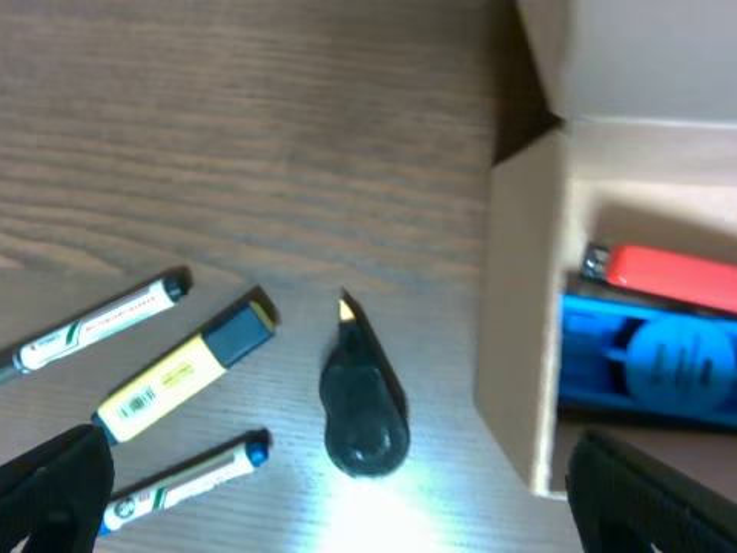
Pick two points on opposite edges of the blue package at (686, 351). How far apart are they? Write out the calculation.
Actual size ≈ 5.2 cm
Edges: (678, 417), (691, 315)
Size in the image = √((691 − 678)² + (417 − 315)²) = 103 px
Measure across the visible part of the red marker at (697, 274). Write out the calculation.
Actual size ≈ 2.1 cm
Edges: (691, 303), (701, 258)
Size in the image = √((701 − 691)² + (303 − 258)²) = 46 px
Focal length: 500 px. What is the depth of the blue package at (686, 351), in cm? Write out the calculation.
Distance from the camera = focal length × actual size ÷ size in the image = 500 × 5.2 ÷ 103 = 25.2 cm
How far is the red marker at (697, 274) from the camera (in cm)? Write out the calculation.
Distance from the camera = focal length × actual size ÷ size in the image = 500 × 2.1 ÷ 46 = 22.8 cm
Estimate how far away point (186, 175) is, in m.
0.280
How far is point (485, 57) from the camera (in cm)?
26.7
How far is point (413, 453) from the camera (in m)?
0.285
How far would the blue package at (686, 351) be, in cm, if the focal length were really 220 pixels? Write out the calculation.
Distance from the camera = focal length × actual size ÷ size in the image = 220 × 5.2 ÷ 103 = 11.1 cm
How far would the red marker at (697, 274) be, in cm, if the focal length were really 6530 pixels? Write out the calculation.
Distance from the camera = focal length × actual size ÷ size in the image = 6530 × 2.1 ÷ 46 = 298.1 cm
